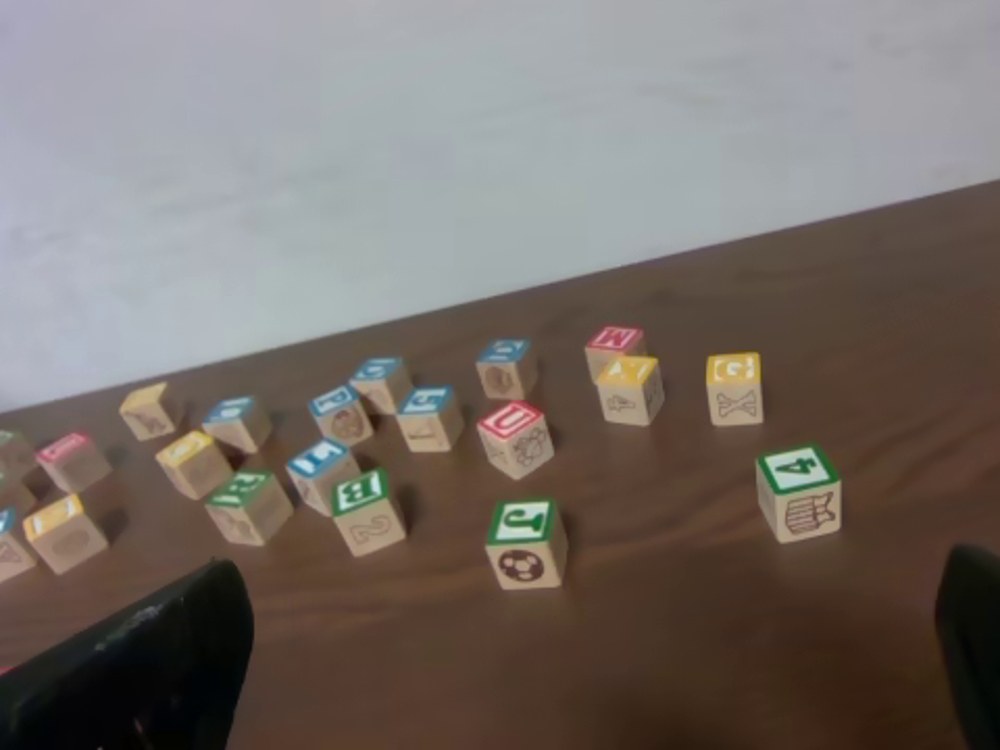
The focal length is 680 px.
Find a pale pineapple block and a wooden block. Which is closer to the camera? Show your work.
Pale pineapple block: pixel (192, 459), depth: about 43.2 cm
Wooden block: pixel (515, 430), depth: about 38.3 cm
Comparison: 38.3 < 43.2
Closer: wooden block
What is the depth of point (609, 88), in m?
0.551
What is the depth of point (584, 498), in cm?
36.9
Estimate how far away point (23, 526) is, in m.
0.404
